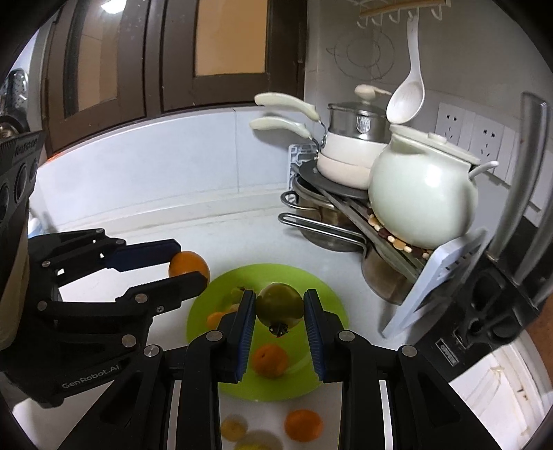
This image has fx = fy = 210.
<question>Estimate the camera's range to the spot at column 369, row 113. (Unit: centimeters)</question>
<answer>approx. 28 cm</answer>
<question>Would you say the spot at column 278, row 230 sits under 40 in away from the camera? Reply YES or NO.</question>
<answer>YES</answer>
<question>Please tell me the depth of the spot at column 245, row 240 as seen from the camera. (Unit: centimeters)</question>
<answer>approx. 44 cm</answer>
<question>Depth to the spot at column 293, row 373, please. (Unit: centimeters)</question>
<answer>approx. 22 cm</answer>
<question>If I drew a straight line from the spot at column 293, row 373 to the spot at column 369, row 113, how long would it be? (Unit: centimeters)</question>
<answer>approx. 40 cm</answer>
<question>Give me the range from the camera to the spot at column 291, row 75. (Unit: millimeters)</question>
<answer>approx. 425 mm</answer>
